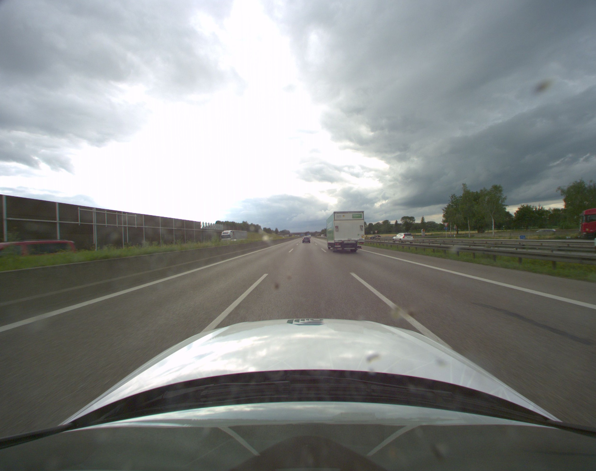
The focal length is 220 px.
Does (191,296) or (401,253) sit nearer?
(191,296)

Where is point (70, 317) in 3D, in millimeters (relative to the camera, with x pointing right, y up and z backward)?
(-4566, -1614, -4389)

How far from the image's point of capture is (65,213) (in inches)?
1170

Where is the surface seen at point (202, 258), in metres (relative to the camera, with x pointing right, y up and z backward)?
(-5.78, -1.40, -12.90)

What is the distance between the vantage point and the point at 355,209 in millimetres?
17303

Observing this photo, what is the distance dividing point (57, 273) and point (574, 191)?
55771 mm

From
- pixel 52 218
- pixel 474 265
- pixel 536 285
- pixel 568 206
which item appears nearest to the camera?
pixel 536 285

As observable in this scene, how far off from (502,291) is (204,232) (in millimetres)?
73763

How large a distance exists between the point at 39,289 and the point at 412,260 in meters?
14.7

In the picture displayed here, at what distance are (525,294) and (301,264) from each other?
856 centimetres

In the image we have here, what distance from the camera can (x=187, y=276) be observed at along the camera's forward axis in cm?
885

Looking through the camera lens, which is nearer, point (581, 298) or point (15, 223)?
point (581, 298)

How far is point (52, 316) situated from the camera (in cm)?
447

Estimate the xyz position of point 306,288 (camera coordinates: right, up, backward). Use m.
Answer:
(0.13, -1.54, -6.36)

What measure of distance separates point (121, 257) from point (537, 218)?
260 ft

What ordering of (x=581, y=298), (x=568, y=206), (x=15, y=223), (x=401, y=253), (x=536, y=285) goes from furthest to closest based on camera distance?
(x=568, y=206), (x=15, y=223), (x=401, y=253), (x=536, y=285), (x=581, y=298)

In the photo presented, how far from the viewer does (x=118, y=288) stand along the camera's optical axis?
6950 mm

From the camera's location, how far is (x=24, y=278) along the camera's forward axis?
15.8 ft

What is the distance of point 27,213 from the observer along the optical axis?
25.6 metres

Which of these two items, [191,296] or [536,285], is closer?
[191,296]

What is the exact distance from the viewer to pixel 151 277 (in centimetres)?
855

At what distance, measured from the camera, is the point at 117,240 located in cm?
3761

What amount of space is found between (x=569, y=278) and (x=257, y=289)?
9.91 m
